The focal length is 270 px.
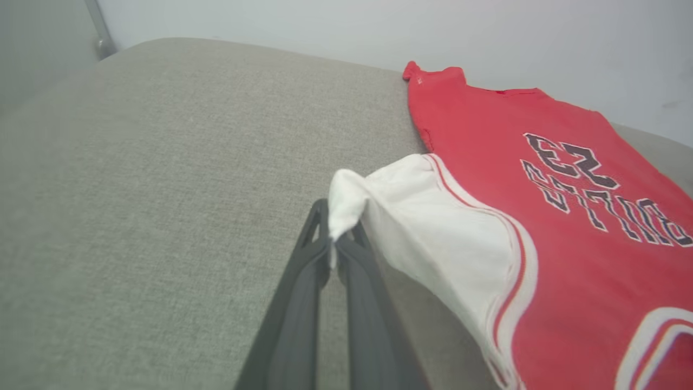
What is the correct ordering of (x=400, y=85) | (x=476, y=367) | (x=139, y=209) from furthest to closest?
1. (x=400, y=85)
2. (x=139, y=209)
3. (x=476, y=367)

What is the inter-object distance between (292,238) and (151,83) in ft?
0.85

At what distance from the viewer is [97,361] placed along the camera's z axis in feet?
0.42

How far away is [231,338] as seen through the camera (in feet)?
0.46

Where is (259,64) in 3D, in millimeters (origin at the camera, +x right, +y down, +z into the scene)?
(-116, -166, 357)

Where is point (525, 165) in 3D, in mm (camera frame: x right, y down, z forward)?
(199, -24, 289)

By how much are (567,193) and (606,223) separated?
0.137ft

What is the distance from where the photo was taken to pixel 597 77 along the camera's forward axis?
1.878 feet

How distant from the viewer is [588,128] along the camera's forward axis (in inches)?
14.88

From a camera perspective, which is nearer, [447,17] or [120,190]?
[120,190]

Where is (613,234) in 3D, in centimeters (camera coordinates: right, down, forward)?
(24.0, 4.3, 22.7)

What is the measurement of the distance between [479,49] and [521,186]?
43.8 centimetres

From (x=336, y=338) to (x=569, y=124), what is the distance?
0.45 meters

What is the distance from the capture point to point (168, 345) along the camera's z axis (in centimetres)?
13.5

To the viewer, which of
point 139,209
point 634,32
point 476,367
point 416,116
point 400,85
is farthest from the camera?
point 634,32

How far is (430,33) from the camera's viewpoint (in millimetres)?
552

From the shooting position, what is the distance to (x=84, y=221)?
16.7 centimetres

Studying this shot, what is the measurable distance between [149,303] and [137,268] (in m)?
0.02

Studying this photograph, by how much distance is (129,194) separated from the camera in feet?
0.60

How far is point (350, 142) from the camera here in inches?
9.92

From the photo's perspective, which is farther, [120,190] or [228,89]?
[228,89]

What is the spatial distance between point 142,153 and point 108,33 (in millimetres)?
666

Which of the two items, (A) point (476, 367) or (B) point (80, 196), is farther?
(B) point (80, 196)
